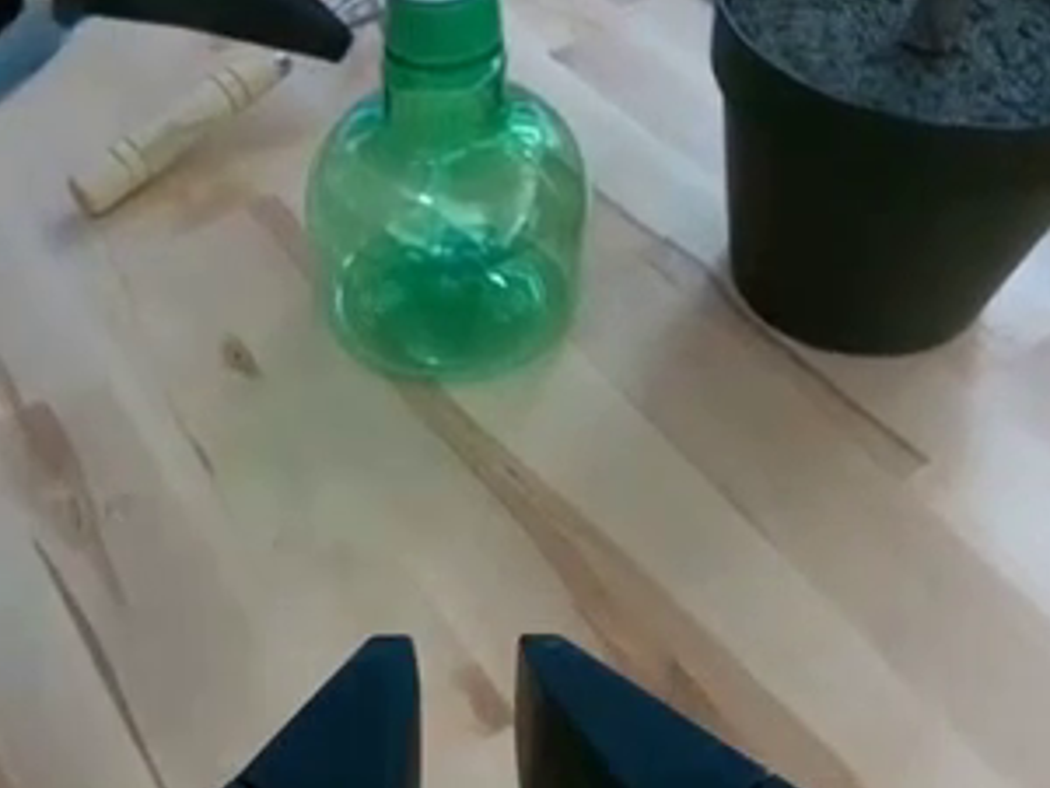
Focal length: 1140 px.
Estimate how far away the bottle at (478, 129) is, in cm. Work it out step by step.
Physical span ≈ 6.9 cm
Edges: (334, 129), (568, 129)
Span in pixels = 568 − 334 = 234 px
Distance = focal length × physical span / span in pixels = 1140 × 6.9 / 234 = 33.6 cm
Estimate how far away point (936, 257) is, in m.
0.31
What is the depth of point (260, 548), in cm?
33.0
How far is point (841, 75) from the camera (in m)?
0.30
